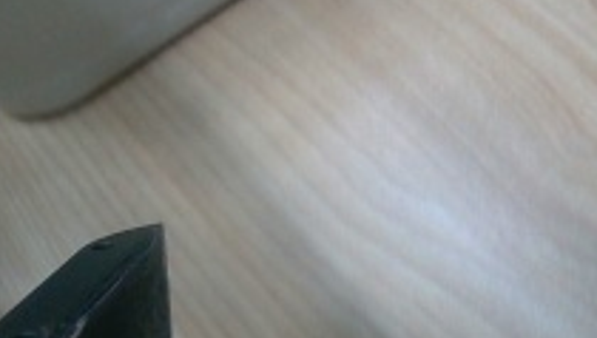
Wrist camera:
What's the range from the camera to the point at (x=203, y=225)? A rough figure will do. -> Around 186 millimeters.
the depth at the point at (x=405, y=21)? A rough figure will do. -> Around 216 millimeters.
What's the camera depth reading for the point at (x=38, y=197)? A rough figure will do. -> Around 205 millimeters.
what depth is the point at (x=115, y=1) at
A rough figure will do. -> Around 205 millimeters.
